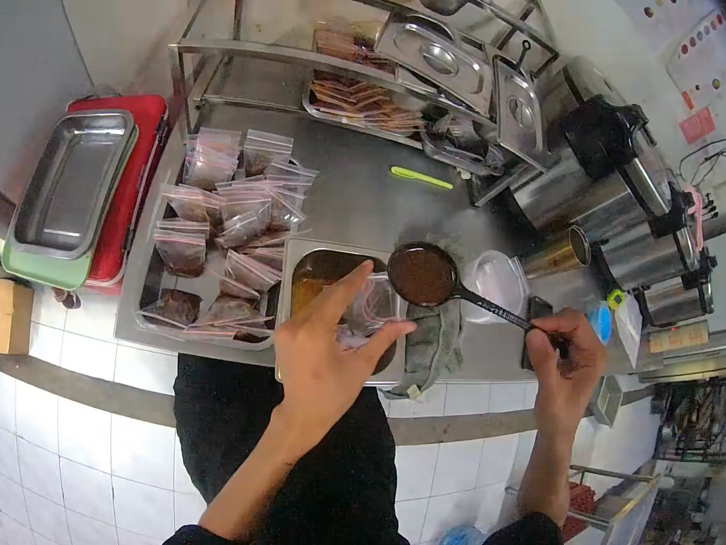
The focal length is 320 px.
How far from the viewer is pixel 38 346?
2.541 ft

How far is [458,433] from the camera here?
1435 millimetres

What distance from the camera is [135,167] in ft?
1.27

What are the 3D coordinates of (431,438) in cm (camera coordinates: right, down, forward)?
(35.9, 80.0, 137.7)

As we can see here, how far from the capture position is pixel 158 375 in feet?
3.33

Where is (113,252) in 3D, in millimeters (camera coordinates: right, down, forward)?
(-371, -35, 367)

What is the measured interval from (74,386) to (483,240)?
1524 mm

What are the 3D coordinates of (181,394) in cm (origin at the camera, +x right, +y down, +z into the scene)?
(-30.5, 20.8, 44.8)

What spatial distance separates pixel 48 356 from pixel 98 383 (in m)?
0.28

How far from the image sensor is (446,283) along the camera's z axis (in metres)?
0.21

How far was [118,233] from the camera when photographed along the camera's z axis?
14.58 inches

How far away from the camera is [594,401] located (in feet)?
4.86

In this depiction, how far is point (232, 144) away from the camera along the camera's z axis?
16.66 inches

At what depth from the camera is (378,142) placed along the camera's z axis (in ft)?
2.15

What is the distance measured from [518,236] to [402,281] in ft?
1.68
